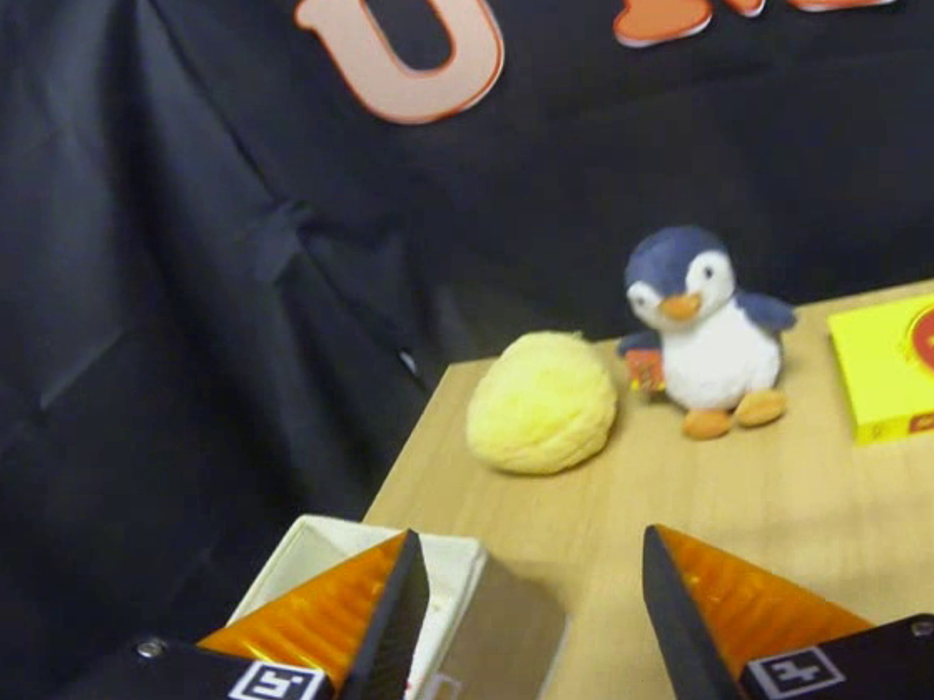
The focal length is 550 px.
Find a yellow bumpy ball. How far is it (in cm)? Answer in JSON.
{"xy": [545, 391], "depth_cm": 52.3}
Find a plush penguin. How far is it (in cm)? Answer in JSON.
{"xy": [715, 324], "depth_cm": 48.5}
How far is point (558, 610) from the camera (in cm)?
39.1
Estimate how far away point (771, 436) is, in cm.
48.3
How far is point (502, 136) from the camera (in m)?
0.751
